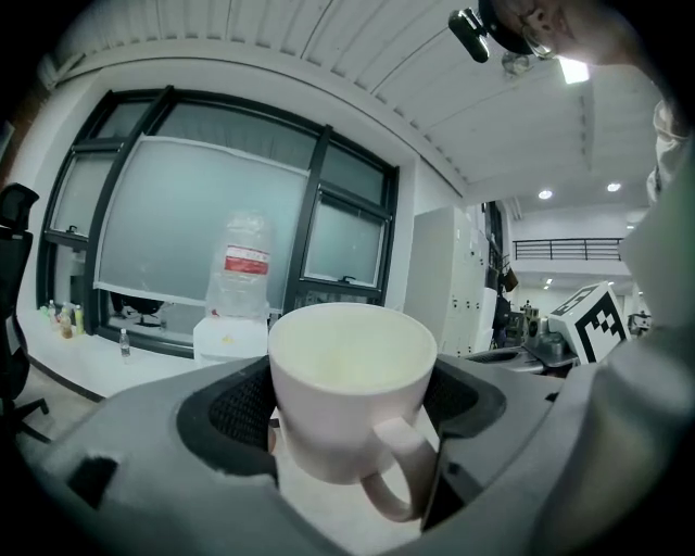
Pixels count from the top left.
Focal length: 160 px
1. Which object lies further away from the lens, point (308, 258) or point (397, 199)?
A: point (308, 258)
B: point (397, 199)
B
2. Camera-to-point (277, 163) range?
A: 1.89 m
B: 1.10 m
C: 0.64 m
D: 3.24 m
B
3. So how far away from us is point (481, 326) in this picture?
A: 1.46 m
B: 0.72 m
A
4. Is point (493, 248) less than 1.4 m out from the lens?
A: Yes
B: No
B
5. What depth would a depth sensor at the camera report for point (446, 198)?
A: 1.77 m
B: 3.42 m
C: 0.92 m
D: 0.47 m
A
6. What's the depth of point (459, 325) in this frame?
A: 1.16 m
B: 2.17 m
A
